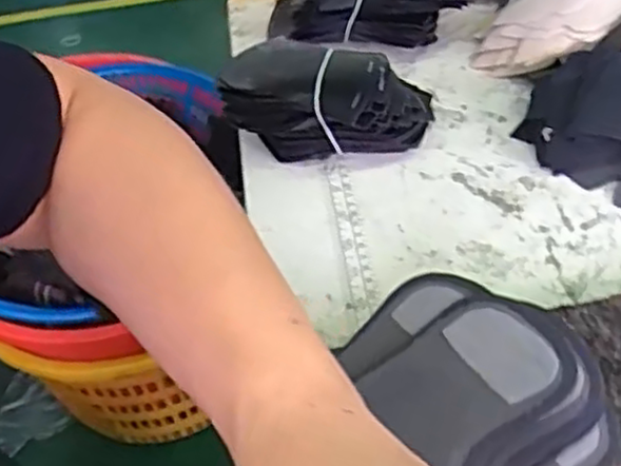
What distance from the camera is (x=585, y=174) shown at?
1.738 ft

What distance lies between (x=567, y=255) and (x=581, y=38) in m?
0.199

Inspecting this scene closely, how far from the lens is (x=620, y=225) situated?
494 mm

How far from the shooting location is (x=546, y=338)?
0.365 meters

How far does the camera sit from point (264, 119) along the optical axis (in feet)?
1.790

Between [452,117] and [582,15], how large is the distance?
0.126 m

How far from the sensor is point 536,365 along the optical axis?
352 millimetres

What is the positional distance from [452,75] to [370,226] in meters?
0.194

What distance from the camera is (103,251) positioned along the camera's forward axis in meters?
0.305

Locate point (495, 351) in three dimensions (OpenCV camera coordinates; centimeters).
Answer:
(8.8, 5.6, 36.3)

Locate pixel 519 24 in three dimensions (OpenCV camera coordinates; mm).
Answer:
(170, -170, 615)

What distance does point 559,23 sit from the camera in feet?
1.940

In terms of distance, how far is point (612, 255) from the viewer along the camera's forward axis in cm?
47.8

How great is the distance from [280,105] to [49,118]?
23.6cm

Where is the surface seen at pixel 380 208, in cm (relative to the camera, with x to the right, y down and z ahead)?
(4.8, -1.7, 53.1)

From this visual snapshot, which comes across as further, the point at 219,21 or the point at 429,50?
the point at 219,21

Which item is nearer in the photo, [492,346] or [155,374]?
[492,346]

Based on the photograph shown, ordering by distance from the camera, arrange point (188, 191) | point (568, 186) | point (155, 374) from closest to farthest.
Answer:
1. point (188, 191)
2. point (568, 186)
3. point (155, 374)

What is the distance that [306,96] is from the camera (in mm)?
533

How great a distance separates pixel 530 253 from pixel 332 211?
137 mm

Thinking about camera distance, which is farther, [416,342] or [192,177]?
[416,342]

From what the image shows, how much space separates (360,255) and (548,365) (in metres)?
0.176

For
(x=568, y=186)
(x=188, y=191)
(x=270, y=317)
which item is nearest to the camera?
(x=270, y=317)
